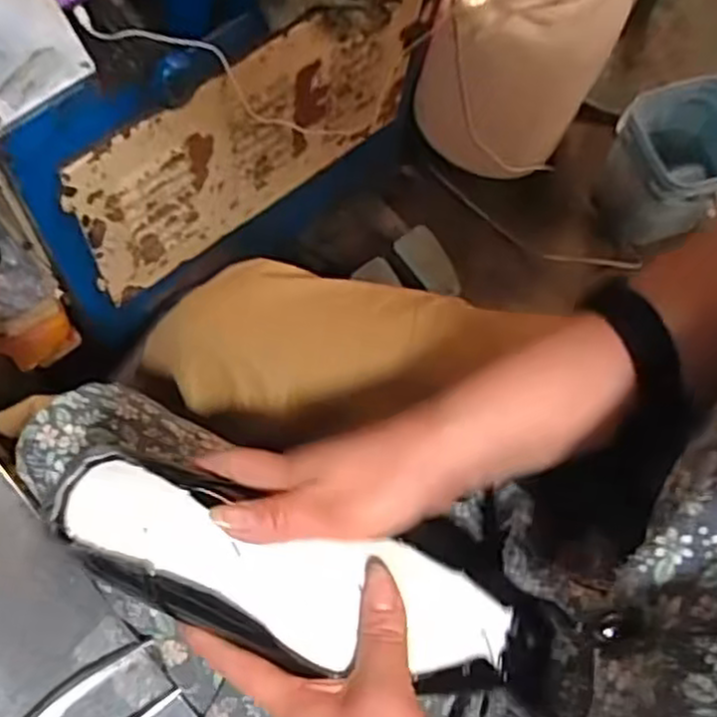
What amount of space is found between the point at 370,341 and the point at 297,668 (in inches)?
9.37

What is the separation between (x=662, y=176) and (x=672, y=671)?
1.360m

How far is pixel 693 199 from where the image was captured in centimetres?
145.0

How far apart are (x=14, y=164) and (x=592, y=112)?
1.263 meters

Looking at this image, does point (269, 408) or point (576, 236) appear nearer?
point (269, 408)

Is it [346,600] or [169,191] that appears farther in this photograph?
[169,191]

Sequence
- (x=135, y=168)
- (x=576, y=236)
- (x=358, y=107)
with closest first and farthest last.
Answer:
(x=135, y=168), (x=358, y=107), (x=576, y=236)

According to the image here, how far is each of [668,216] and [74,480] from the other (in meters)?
1.399

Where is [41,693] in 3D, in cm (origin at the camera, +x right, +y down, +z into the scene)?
(-20.5, 21.5, 43.1)

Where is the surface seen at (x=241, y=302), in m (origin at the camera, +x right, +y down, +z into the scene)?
(-0.088, -0.038, 0.553)

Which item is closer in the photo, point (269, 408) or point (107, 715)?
point (107, 715)

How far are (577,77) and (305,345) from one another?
3.614 feet

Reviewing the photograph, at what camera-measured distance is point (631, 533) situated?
371 millimetres

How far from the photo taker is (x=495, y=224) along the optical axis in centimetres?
152.8

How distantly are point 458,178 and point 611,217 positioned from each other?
0.982 feet

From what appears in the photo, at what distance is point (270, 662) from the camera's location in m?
0.338

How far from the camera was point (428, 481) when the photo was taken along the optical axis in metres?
0.353

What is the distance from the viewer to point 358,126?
4.075 feet

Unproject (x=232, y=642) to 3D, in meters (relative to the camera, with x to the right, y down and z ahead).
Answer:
(-0.063, 0.142, 0.347)

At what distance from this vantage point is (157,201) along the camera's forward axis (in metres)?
0.998

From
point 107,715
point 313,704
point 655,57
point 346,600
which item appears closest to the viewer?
point 313,704

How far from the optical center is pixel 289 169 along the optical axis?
1178 millimetres

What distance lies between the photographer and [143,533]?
0.359m
